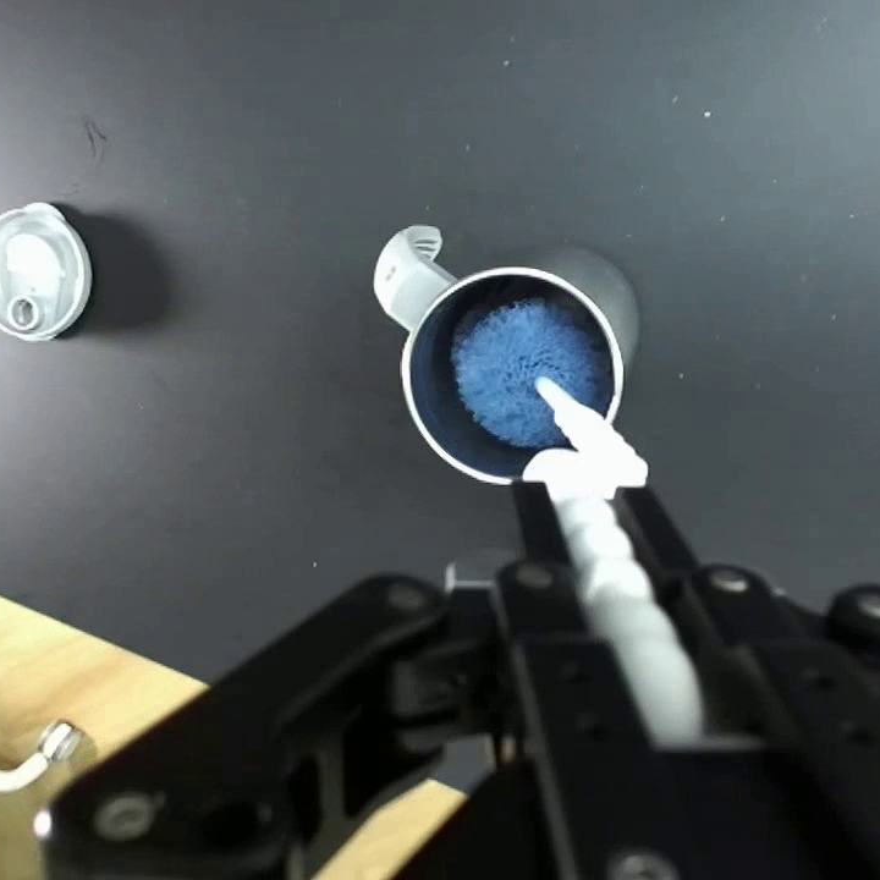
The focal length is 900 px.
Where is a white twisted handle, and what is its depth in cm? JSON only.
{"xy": [620, 587], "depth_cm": 13.5}
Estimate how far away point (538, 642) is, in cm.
10.5
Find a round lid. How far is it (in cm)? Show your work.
Pixel: (29, 274)
Endpoints: (11, 210), (51, 339)
Apparent size = √((51 − 11)² + (339 − 210)²) = 135 px
True size ≈ 9.3 cm
Depth = focal length × true size / apparent size = 900 × 9.3 / 135 = 62.0 cm
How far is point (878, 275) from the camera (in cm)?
51.9
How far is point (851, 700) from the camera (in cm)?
9.5
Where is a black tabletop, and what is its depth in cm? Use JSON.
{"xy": [209, 402], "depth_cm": 63.3}
